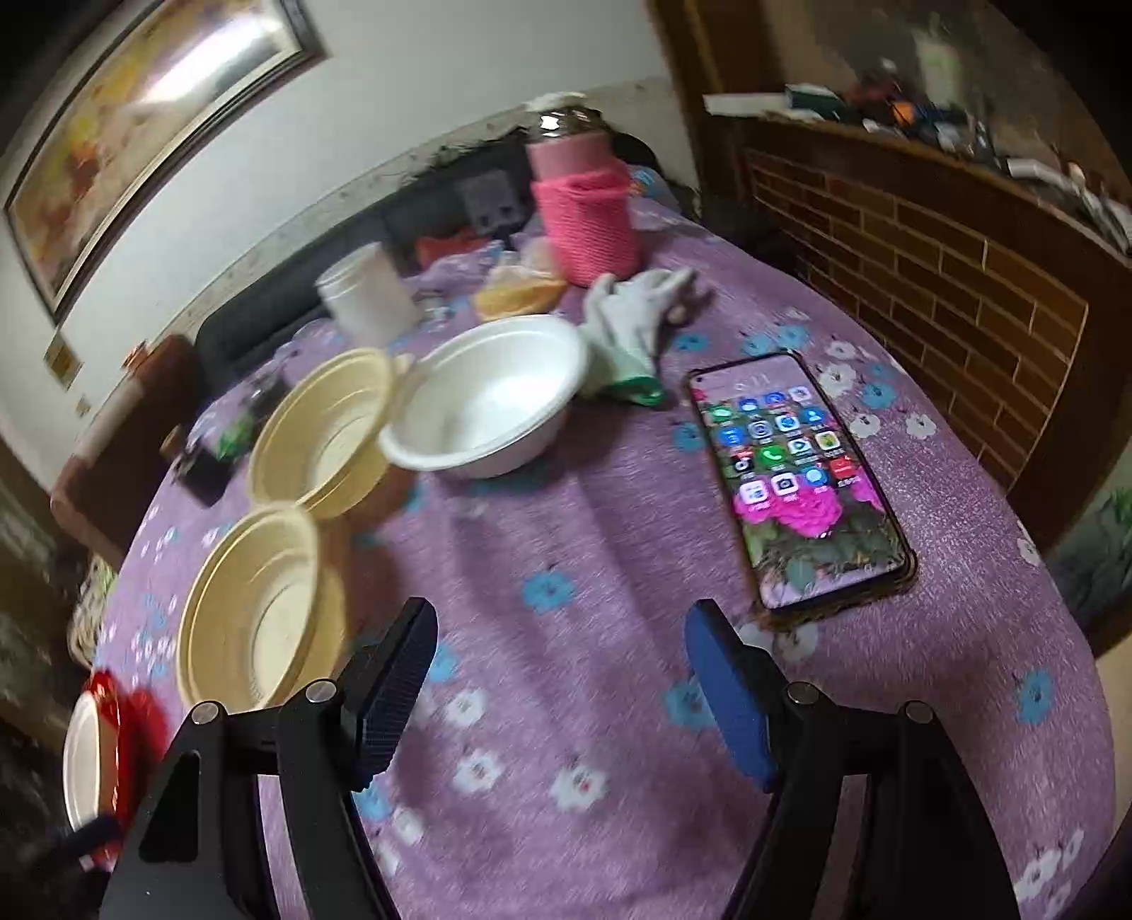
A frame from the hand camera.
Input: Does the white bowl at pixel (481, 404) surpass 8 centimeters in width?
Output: yep
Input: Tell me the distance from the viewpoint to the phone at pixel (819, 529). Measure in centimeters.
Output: That's 16.3 centimeters.
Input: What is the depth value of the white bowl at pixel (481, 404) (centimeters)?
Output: 28.7 centimeters, roughly.
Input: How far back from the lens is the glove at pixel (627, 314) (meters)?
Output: Depth: 0.278 meters.
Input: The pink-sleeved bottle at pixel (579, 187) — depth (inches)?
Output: It's roughly 11.6 inches from the lens.
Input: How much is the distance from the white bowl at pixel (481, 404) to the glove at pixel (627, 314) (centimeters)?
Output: Approximately 11.7 centimeters.
